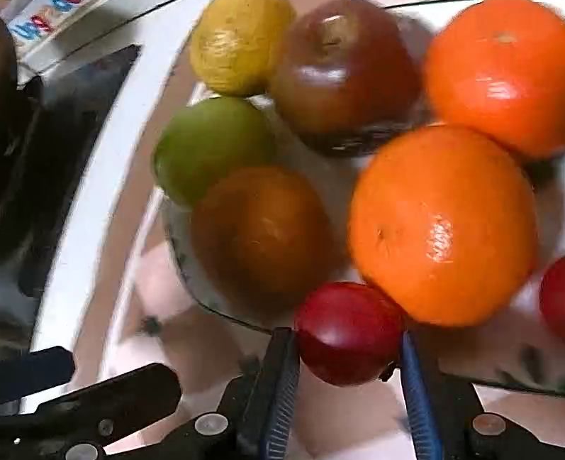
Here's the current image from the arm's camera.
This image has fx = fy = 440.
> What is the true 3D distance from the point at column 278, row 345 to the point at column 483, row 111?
approx 9.2 cm
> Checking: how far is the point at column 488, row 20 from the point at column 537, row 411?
Looks like 13.5 cm.
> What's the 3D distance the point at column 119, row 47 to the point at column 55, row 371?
roughly 37.9 cm
